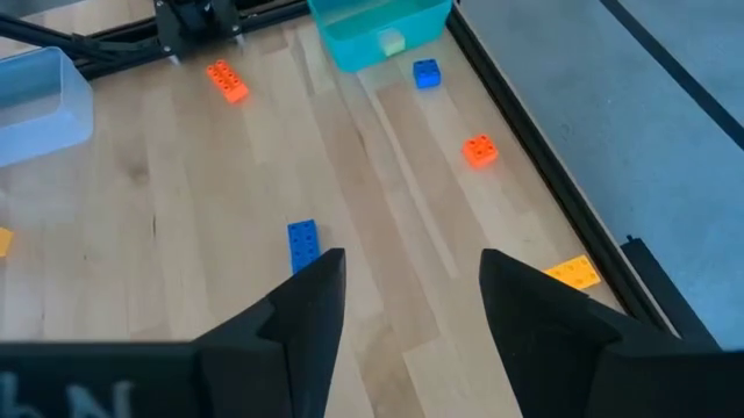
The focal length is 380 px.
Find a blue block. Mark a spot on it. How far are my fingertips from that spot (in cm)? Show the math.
Where the fingertips would meet: at (408, 270), depth ~ 10.9 cm
Blue block: at (303, 230), depth ~ 44.4 cm
Ahead = object depth - fingertip depth = 44.4 - 10.9 = 33.5 cm
Right of the fingertips ~ -9.0 cm
Down from the fingertips ~ 1.0 cm
Straight-line distance = sqrt(ahead**2 + right**2 + down**2) = sqrt(33.5**2 + (-9.0)**2 + 1.0**2) = 34.7 cm
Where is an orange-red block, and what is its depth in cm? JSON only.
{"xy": [221, 73], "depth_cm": 55.5}
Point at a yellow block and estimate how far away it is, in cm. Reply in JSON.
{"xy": [574, 272], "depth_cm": 40.8}
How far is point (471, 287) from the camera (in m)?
0.428
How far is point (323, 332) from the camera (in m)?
0.090
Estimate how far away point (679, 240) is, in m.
1.295
